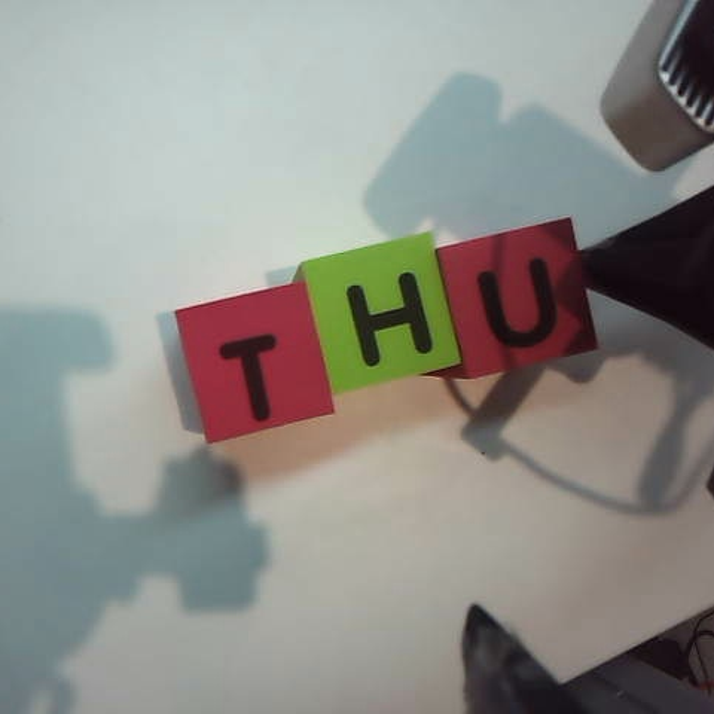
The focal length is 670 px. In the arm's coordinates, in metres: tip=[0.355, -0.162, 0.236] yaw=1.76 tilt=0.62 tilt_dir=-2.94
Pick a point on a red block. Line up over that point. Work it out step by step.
Red block: pixel (250, 345)
Where the gripper would land: (239, 498)
Gap right in the image ≈ 0.004 m
Gap up in the image ≈ 0.060 m
Image right, in the arm's axes = (cos(yaw), sin(yaw)) = (cos(1.76), sin(1.76)) = (-0.188, 0.982)
Image up, in the arm's axes = (-sin(yaw), cos(yaw)) = (-0.982, -0.188)
Move = gap right * image right + gap up * image up = 0.004 * (-0.188, 0.982) + 0.060 * (-0.982, -0.188) = (-0.060, -0.007) m
New position = tip + move = (0.355, -0.162) + (-0.060, -0.007) = (0.295, -0.169) m
Distance to move = sqrt((-0.060)^2 + (-0.007)^2) = 0.060 m
Lined up to begin with (within 0.02 m)? 0.060 >= 0.02, so no
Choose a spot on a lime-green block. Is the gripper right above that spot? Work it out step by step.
Lime-green block: pixel (356, 286)
Where the gripper would land: (239, 498)
Gap right in the image ≈ 0.043 m
Gap up in the image ≈ 0.084 m
Image right, in the arm's axes = (cos(yaw), sin(yaw)) = (cos(1.76), sin(1.76)) = (-0.188, 0.982)
Image up, in the arm's axes = (-sin(yaw), cos(yaw)) = (-0.982, -0.188)
Move = gap right * image right + gap up * image up = 0.043 * (-0.188, 0.982) + 0.084 * (-0.982, -0.188) = (-0.091, 0.026) m
New position = tip + move = (0.355, -0.162) + (-0.091, 0.026) = (0.264, -0.136) m
Distance to move = sqrt((-0.091)^2 + 0.026^2) = 0.095 m
Lined up (within 0.02 m)? 0.095 >= 0.02, so no
